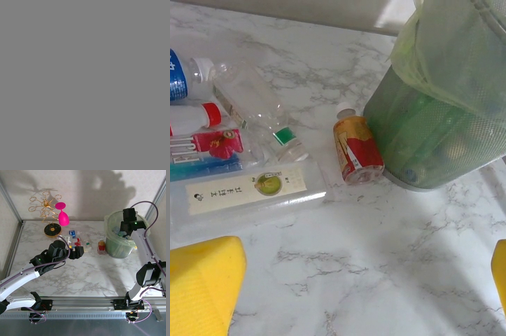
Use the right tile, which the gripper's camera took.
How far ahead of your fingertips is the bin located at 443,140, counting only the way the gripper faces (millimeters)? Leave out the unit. 268
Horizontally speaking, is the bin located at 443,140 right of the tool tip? yes
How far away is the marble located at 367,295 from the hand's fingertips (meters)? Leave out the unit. 0.304
